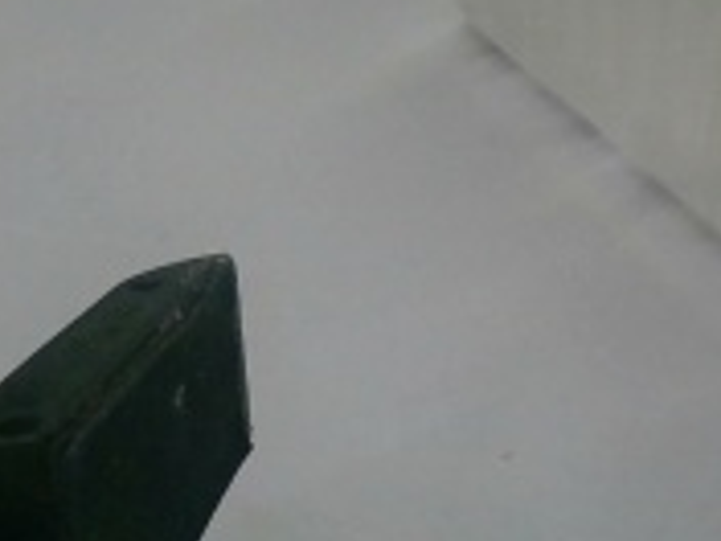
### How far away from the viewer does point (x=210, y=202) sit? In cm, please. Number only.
28.3

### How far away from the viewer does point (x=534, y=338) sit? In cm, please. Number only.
22.1

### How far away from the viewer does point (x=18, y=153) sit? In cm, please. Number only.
31.8

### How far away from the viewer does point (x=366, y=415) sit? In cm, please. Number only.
21.5

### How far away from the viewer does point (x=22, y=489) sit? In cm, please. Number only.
6.6

